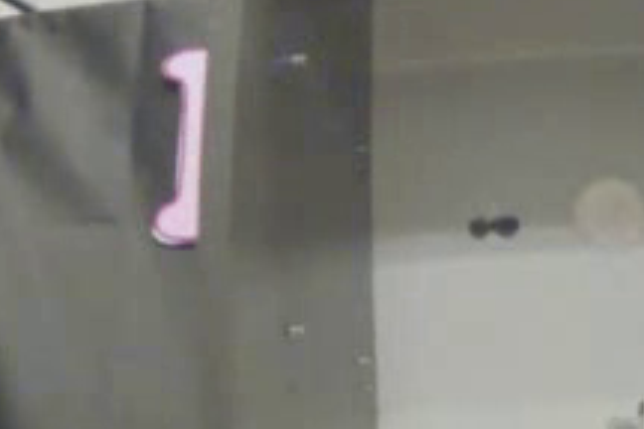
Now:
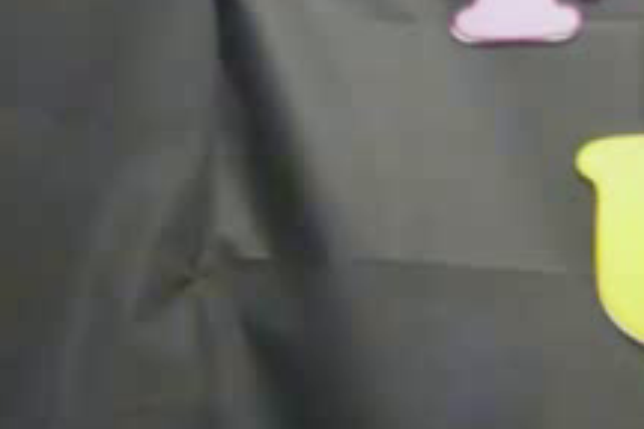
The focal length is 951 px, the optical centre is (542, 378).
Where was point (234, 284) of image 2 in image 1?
out of view
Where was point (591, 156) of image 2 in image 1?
hidden
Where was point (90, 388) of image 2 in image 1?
out of view
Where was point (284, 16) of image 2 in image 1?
out of view
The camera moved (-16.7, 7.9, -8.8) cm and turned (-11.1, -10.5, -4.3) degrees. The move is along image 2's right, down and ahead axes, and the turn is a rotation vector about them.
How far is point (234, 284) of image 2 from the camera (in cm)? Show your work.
Same point in image 1: out of view, so can't triangulate
Depth: about 138.1 cm
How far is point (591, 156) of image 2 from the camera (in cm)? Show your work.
Same point in image 1: hidden, so can't triangulate
Depth: about 135.8 cm
